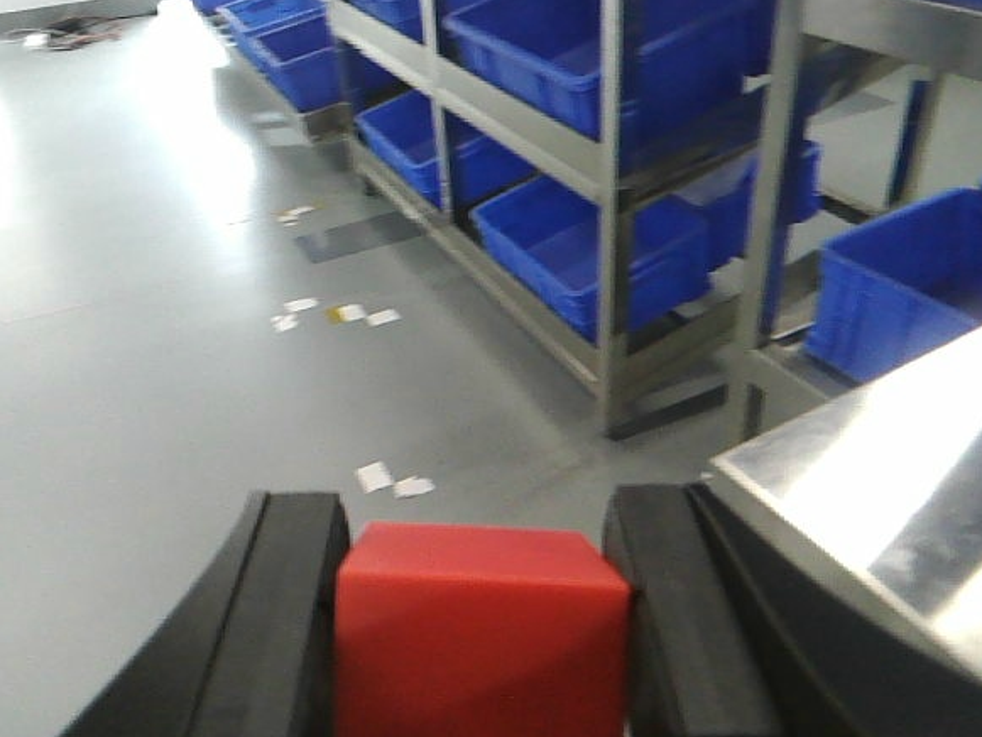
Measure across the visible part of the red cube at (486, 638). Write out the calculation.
True size: about 3.3 cm
Edge pixels: (336, 636), (623, 641)
Size in the image = sqrt((623 - 336)^2 + (641 - 636)^2) = 287 px
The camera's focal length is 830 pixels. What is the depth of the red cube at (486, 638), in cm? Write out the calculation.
Distance from the camera = focal length * true size / size in the image = 830 * 3.3 / 287 = 9.5 cm
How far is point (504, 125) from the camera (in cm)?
155.8
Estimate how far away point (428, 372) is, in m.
1.78
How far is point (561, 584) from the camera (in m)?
0.10
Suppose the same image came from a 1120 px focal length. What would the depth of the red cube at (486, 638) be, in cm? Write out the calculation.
Distance from the camera = focal length * true size / size in the image = 1120 * 3.3 / 287 = 12.9 cm
